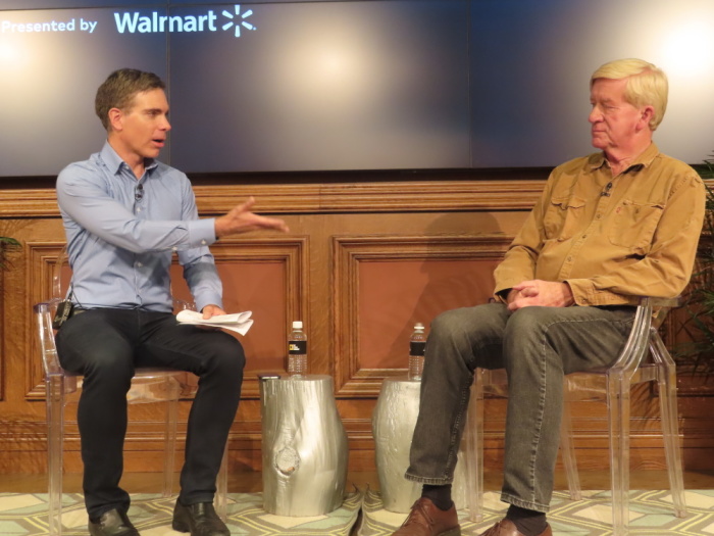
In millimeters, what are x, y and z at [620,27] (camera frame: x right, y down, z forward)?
(1097, -1002, 3510)

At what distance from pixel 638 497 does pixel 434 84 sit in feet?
5.86

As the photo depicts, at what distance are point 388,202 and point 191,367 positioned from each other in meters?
1.18

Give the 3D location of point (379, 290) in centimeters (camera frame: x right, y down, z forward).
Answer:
(9, 9, 333)

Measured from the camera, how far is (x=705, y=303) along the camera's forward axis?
9.56ft

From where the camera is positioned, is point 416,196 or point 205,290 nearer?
point 205,290

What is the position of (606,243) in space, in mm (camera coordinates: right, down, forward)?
(730, -72, 2469)

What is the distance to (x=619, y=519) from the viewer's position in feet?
7.57

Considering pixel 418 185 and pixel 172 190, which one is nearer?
pixel 172 190

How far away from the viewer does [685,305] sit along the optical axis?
126 inches

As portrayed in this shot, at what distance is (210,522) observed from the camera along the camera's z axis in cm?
231

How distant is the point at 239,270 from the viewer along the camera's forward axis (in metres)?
3.34

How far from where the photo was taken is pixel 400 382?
2736mm

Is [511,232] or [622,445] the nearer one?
[622,445]

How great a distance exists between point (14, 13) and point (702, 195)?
2.85 m

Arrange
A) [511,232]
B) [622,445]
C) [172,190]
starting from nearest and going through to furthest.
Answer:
[622,445]
[172,190]
[511,232]

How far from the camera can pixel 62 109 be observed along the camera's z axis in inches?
141

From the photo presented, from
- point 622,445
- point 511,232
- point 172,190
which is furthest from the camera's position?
point 511,232

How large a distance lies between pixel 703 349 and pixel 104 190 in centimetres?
218

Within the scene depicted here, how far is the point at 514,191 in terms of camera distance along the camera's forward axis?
130 inches

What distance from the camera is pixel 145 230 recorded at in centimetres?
245

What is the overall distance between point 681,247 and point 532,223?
53 centimetres

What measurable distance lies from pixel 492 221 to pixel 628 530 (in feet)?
4.41
